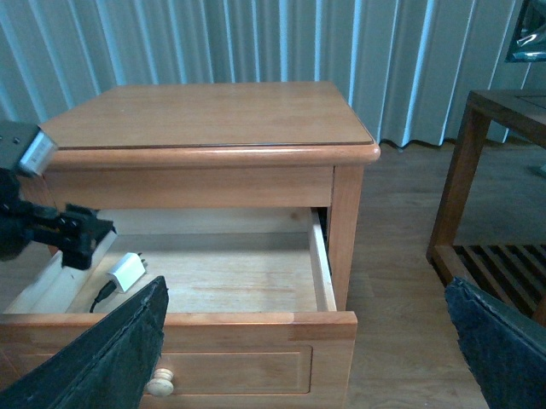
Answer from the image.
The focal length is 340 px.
For the drawer near (258, 336) versus the pale round knob, the item nearer the tool tip is the drawer.
